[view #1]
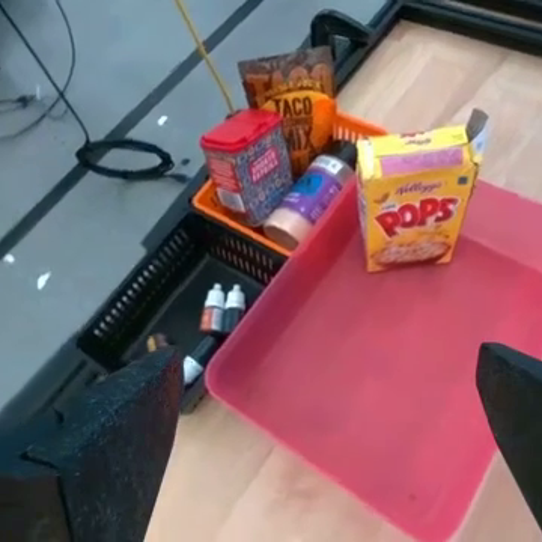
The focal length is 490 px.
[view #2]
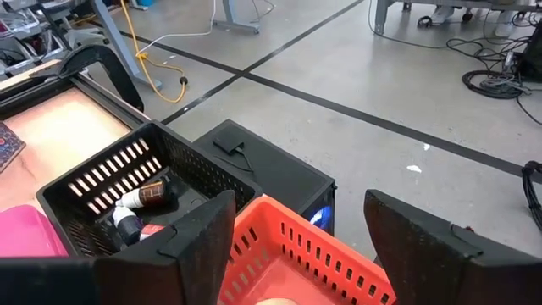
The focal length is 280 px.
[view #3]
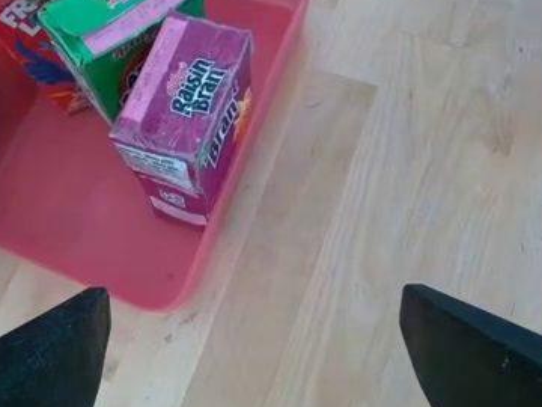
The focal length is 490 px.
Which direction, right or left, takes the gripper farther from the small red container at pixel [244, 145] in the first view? right
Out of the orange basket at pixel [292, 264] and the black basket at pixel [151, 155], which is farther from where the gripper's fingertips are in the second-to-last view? the black basket
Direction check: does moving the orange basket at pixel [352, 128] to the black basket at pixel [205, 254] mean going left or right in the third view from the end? left
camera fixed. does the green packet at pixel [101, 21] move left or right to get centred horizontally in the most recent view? right
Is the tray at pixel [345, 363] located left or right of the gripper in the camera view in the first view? right
